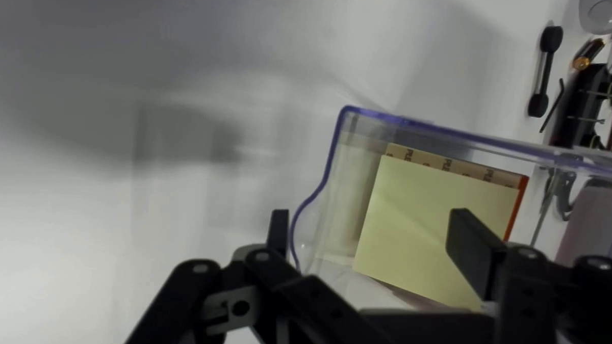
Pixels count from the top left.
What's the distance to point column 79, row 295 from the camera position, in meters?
Looks like 0.154 meters.
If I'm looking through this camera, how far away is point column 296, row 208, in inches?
Close to 8.5 inches.
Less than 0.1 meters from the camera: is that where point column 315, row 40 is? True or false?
False
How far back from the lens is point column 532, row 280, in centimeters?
Its depth is about 10.0 centimeters.
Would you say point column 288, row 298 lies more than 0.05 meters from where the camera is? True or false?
True
